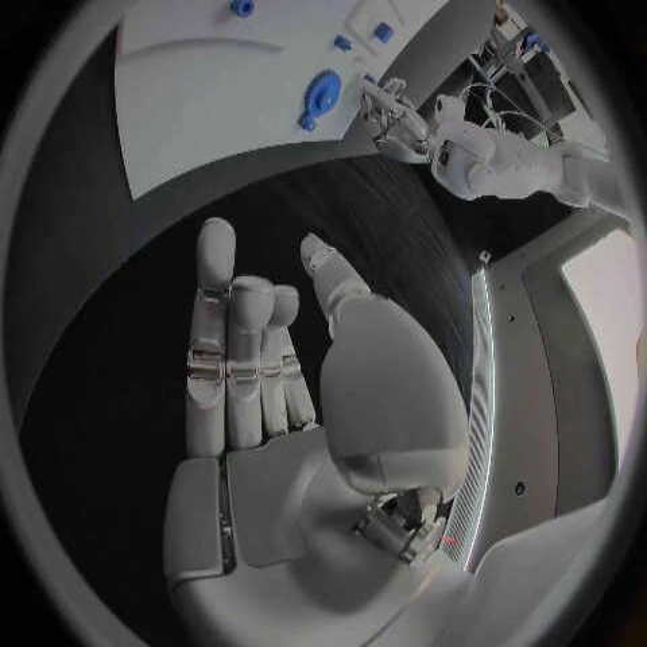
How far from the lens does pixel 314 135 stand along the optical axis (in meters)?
0.26

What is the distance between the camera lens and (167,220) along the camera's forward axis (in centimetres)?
17.2

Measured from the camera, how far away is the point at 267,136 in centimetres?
19.4

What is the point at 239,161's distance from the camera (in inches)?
8.18

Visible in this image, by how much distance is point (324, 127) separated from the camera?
0.26m

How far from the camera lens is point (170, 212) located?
169 millimetres

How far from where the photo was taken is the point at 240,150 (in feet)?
0.59

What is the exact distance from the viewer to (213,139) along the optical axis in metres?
0.14

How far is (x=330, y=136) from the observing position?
0.967 ft
